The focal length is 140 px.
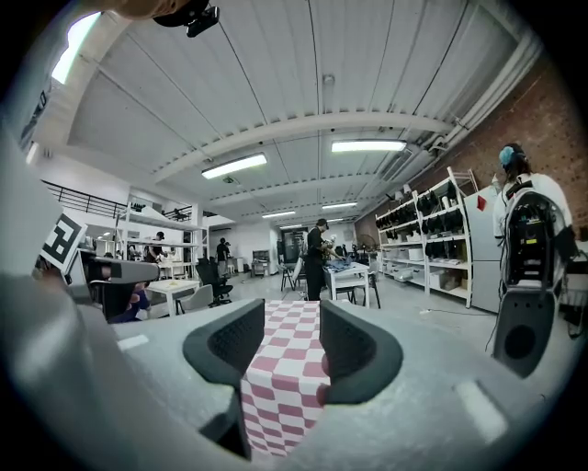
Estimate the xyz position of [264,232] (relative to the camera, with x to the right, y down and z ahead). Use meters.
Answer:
(-1.000, 0.004, 5.066)

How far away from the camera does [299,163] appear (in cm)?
270.4

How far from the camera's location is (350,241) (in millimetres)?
4957

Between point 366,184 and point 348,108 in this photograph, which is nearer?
point 348,108

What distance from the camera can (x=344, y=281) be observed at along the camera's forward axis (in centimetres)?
204.8

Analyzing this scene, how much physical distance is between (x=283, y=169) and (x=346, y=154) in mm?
1366

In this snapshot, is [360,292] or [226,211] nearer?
[360,292]

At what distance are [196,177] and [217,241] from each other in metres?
2.98

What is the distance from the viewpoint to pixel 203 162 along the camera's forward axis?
2200mm

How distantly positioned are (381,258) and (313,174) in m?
3.44

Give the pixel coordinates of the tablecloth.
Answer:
(284,387)

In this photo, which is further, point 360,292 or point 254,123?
point 360,292

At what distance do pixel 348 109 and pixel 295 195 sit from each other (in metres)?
2.85

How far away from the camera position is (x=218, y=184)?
3088 millimetres

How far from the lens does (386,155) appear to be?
240.0 centimetres

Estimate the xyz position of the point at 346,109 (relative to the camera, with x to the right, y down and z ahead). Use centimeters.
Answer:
(75.2, -166.4, 143.5)

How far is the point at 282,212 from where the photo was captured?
15.325 ft

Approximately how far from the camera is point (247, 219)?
481.0cm
